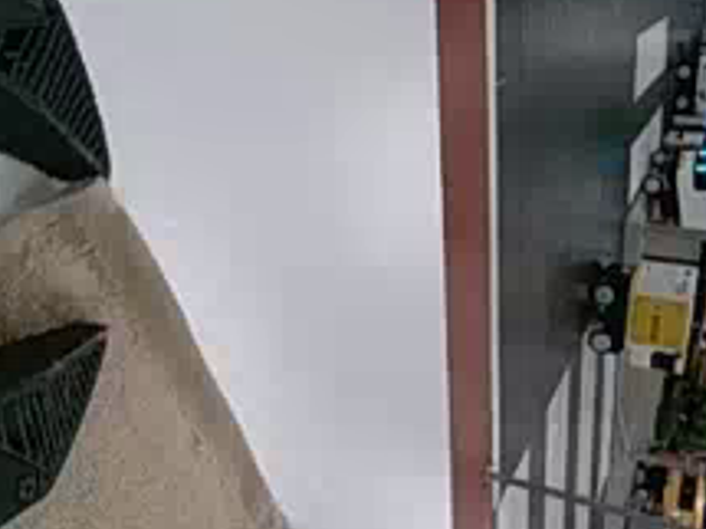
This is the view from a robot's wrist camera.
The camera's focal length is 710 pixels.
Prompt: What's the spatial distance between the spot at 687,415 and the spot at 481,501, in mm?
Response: Looks like 7570 mm.

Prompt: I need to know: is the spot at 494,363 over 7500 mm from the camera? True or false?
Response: False.

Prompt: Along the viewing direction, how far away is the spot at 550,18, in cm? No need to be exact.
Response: Somewhere near 359 cm.

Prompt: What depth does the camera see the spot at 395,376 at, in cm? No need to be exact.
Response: That's 39 cm.

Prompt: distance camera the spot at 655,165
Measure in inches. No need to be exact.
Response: 287 in.

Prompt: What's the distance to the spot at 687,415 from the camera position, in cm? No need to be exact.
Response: Looks like 991 cm.

